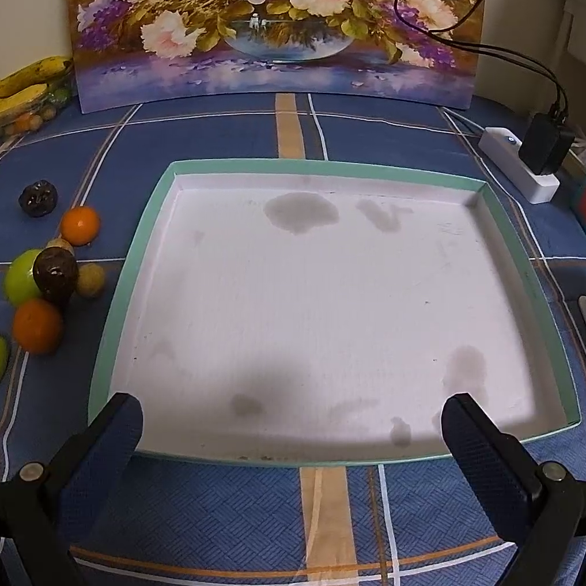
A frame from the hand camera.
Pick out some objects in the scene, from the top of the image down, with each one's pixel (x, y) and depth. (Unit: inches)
- black power adapter: [547, 141]; 10.9 in
- white power strip: [499, 144]; 13.6 in
- dark purple fruit: [39, 199]; 10.5 in
- orange fruit: [79, 225]; 9.6 in
- dark purple fruit: [55, 270]; 7.5 in
- green apple: [20, 286]; 7.9 in
- white tray: [295, 312]; 9.0 in
- orange fruit: [37, 325]; 7.4 in

